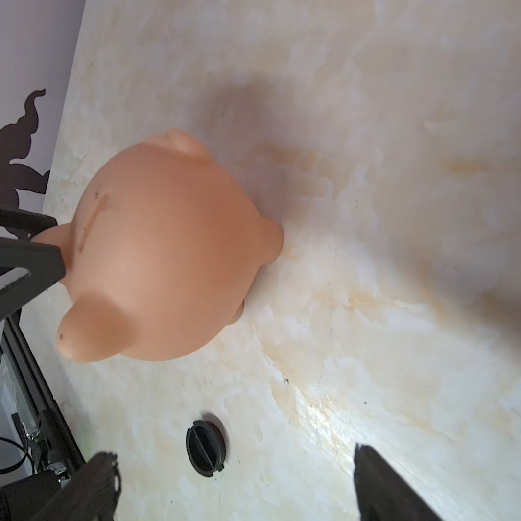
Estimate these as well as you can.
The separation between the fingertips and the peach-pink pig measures 3.4in.
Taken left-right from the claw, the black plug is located 0.8in to the left.
